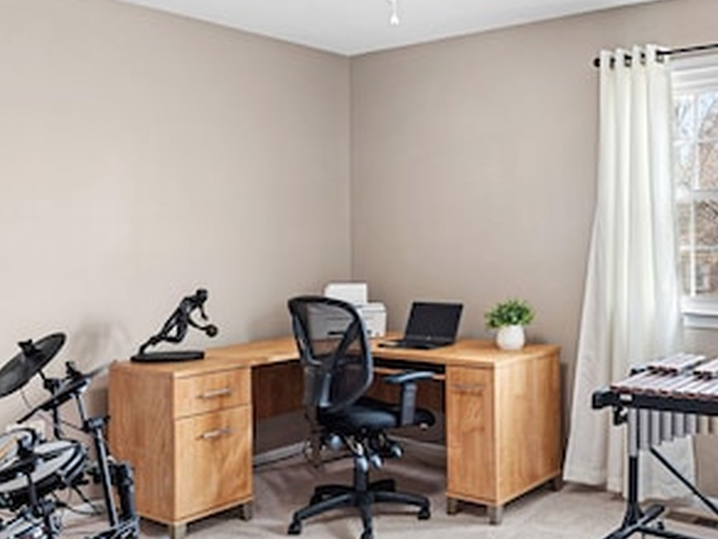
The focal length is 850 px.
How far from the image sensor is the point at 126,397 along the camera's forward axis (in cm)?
416

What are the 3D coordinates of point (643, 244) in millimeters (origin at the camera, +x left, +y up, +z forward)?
(-1378, 122, 3962)

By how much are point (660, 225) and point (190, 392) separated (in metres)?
2.30

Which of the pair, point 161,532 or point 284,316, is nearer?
point 161,532

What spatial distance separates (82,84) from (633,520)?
3.23 meters

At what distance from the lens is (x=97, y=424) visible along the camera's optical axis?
3503 millimetres

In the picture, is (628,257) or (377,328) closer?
(628,257)

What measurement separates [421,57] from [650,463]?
271cm

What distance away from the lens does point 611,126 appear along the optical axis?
4.07 m

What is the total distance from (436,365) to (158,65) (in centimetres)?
209

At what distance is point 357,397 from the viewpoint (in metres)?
3.92

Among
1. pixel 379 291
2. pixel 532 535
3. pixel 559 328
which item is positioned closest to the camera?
pixel 532 535

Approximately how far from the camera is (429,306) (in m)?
4.72

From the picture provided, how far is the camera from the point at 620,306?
402cm

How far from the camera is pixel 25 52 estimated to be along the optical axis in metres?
4.17

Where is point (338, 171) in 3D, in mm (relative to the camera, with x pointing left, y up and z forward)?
(107, 616, 5486)

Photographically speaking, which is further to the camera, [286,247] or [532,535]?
[286,247]

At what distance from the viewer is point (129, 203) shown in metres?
4.53

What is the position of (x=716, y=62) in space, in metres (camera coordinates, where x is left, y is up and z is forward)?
(-1.69, 0.98, 3.81)

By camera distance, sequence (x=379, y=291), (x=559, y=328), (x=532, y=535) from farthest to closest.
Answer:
1. (x=379, y=291)
2. (x=559, y=328)
3. (x=532, y=535)

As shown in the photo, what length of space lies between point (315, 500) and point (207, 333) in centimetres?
108

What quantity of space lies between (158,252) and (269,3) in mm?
1379

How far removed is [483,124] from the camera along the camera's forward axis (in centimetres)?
480
